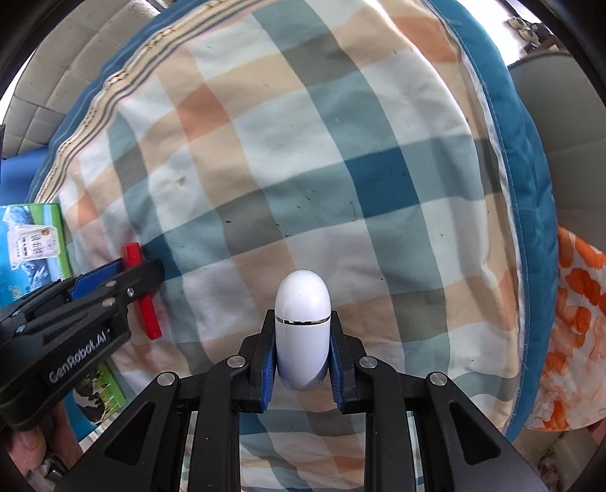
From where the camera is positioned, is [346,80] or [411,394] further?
[346,80]

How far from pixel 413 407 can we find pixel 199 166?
0.144 m

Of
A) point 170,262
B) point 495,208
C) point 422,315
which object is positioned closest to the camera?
point 495,208

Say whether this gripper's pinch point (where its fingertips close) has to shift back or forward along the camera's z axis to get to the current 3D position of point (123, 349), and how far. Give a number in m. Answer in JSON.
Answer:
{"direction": "forward", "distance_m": 0.024}

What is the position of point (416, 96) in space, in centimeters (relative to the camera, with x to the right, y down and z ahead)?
(5.1, -7.0, 7.4)

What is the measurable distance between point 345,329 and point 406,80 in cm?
12.4

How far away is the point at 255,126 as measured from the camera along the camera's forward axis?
98 mm

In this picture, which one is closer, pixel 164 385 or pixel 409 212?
pixel 164 385

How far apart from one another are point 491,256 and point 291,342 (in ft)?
0.336

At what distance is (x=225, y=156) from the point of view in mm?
106

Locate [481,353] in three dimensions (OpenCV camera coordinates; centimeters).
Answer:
(10.7, 5.7, 9.8)

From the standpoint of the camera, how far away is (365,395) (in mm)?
63

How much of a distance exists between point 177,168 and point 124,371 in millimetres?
198

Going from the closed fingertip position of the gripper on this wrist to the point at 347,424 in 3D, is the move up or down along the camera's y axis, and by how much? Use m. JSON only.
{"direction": "down", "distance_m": 0.078}

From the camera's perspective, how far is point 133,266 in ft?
0.356

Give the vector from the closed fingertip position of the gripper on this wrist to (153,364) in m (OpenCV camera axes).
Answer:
(-0.121, 0.051, 0.019)

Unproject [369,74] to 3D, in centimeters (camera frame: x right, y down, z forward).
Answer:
(3.1, -8.1, 7.7)

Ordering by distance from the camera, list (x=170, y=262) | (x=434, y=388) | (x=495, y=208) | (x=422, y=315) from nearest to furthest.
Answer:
(x=434, y=388)
(x=495, y=208)
(x=422, y=315)
(x=170, y=262)

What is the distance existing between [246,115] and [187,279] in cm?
9.6

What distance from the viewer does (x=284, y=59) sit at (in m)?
0.082

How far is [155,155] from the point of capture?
0.112m

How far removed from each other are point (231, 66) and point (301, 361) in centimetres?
14.3

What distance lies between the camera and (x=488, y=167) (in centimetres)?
7.5

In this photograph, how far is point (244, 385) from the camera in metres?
0.068

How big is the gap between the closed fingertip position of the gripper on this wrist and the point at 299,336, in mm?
48

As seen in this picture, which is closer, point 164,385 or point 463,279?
point 164,385

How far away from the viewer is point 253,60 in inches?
3.32
